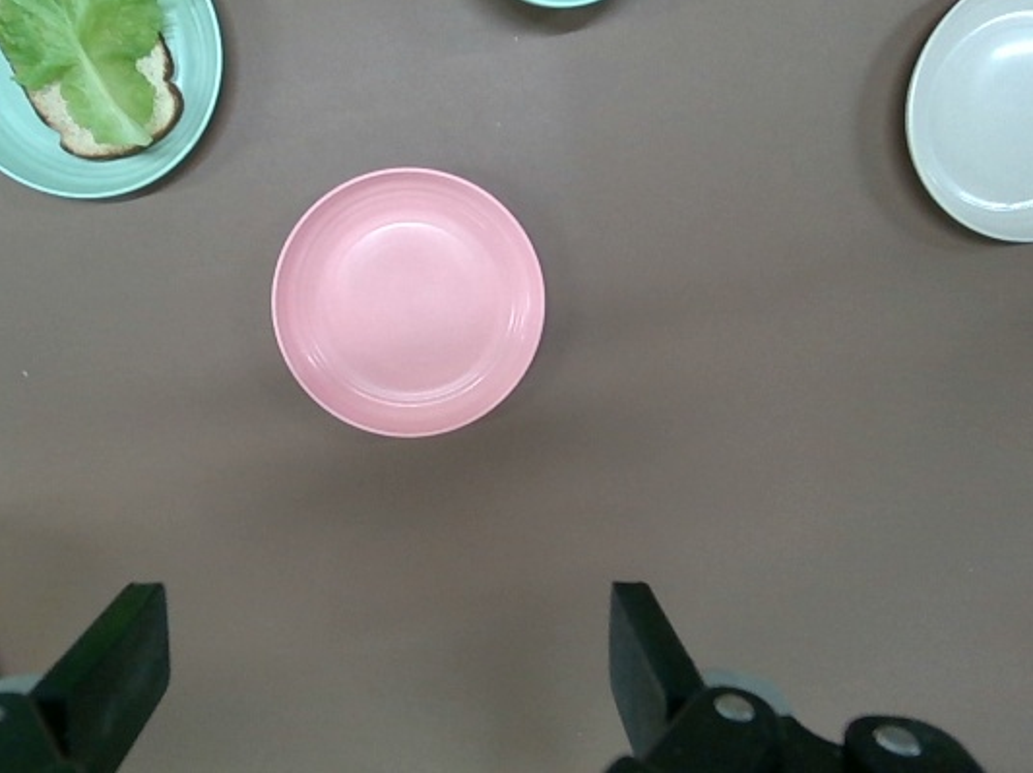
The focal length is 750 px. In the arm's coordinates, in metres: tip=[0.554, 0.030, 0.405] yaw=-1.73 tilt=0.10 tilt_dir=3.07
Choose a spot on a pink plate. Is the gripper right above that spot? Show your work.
Pink plate: pixel (409, 301)
Going straight down, the gripper lands at: (419, 296)
Offset right in the image ≈ -0.008 m
Offset up in the image ≈ -0.003 m
Image right, in the arm's axes = (cos(yaw), sin(yaw)) = (cos(-1.73), sin(-1.73)) = (-0.159, -0.987)
Image up, in the arm's axes = (-sin(yaw), cos(yaw)) = (0.987, -0.159)
Move = offset right × image right + offset up × image up = -0.008 × (-0.159, -0.987) + (-0.003) × (0.987, -0.159) = (-0.002, 0.008) m
Goal = tip + move = (0.554, 0.030) + (-0.002, 0.008) = (0.552, 0.038) m
Distance to move = √((-0.002)² + 0.008²) = 0.008 m
Lined up (within 0.02 m)? 0.008 < 0.02, so yes
